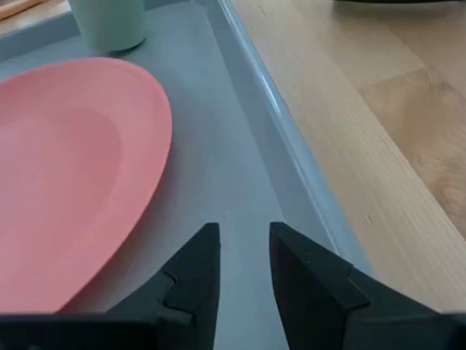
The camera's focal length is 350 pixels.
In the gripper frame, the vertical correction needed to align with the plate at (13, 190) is 4 cm down.
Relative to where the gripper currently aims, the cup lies 10 cm left and 9 cm up.
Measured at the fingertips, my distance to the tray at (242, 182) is 9 cm.
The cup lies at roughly 27 cm from the camera.
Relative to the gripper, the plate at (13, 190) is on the left.
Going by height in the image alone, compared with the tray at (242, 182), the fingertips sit lower.
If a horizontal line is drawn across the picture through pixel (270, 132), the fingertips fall below it.
